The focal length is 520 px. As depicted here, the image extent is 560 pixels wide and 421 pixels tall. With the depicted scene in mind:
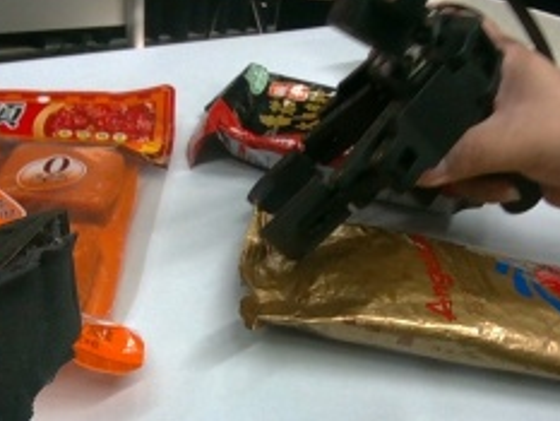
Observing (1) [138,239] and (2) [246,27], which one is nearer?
(1) [138,239]

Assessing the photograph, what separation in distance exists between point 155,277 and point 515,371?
0.176 meters

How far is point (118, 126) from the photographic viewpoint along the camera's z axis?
0.358 meters

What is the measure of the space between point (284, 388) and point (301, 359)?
0.017 m

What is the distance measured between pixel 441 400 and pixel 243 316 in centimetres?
9.2

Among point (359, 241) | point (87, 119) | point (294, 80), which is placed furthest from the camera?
point (294, 80)

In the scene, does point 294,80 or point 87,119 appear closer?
point 87,119

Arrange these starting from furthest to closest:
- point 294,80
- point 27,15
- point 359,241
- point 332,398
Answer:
point 27,15, point 294,80, point 359,241, point 332,398

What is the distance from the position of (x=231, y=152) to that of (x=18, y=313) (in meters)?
0.309

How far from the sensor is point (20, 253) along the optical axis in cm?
7.3

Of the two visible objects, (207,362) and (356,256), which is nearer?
(207,362)

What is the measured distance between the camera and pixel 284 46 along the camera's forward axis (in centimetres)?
60.7

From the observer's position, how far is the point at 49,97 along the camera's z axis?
14.79 inches

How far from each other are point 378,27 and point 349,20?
0.043 feet

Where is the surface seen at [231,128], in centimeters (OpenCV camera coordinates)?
(-3.2, -5.4, 34.6)

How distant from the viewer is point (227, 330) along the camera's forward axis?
0.772 ft

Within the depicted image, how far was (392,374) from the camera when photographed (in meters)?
0.228

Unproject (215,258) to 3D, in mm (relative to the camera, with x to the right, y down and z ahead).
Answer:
(-34, 26, 276)

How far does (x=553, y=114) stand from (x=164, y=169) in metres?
0.227

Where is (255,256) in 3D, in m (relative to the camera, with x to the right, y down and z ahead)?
(-0.012, 0.022, 0.250)

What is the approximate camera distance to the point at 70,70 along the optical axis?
45.7cm

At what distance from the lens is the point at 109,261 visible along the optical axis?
251 millimetres

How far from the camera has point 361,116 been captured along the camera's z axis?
272 millimetres
